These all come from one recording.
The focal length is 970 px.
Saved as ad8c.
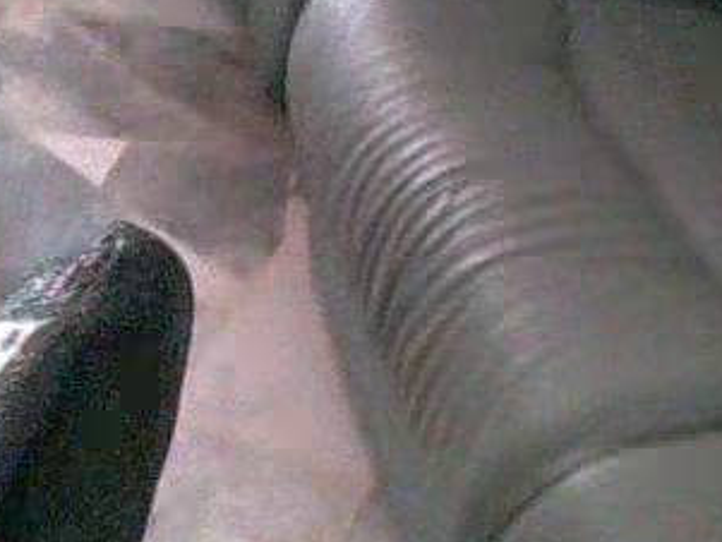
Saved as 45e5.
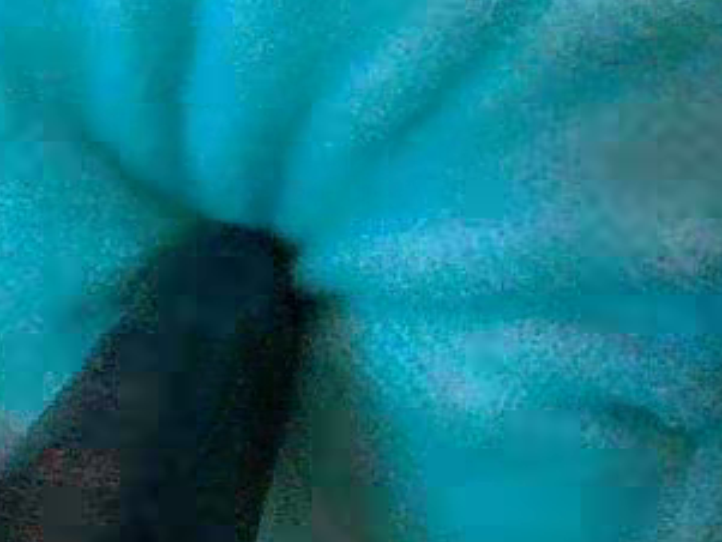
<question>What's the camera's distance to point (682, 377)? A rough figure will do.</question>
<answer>3 in</answer>
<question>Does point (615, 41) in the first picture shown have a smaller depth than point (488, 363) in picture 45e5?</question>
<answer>no</answer>
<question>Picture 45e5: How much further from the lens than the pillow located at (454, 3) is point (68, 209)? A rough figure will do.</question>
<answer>1 in</answer>
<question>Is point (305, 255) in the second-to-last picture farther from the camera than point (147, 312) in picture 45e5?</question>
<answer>yes</answer>
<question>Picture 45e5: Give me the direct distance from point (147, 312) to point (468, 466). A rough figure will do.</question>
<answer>1 in</answer>
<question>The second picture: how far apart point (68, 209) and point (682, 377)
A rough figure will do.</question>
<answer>2 in</answer>
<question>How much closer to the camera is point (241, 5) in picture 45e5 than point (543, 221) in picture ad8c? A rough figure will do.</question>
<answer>23 in</answer>
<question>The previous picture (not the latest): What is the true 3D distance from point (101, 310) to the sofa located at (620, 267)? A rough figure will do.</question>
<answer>24 in</answer>
